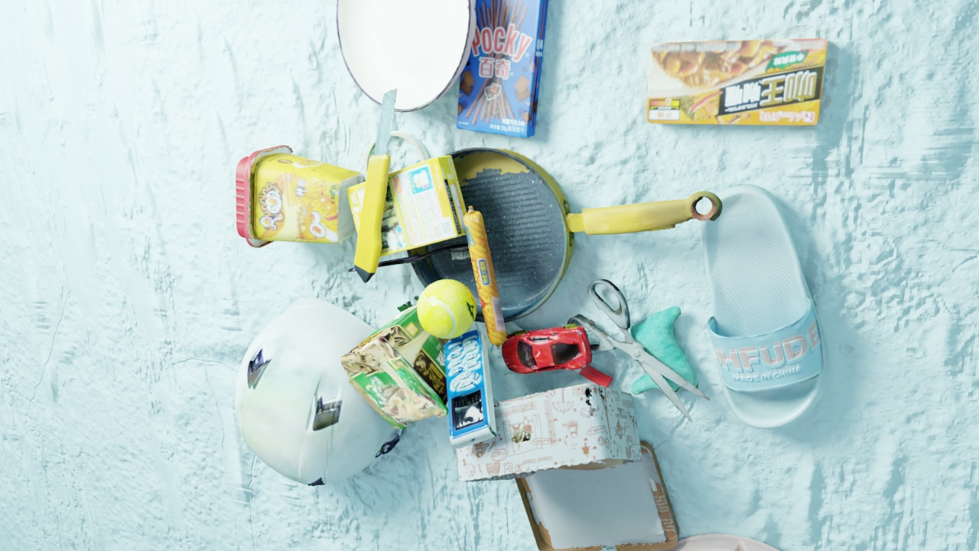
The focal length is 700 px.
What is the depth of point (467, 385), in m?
0.734
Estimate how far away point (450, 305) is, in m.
0.735
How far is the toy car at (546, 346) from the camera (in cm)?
78.3
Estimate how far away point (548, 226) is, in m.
0.696
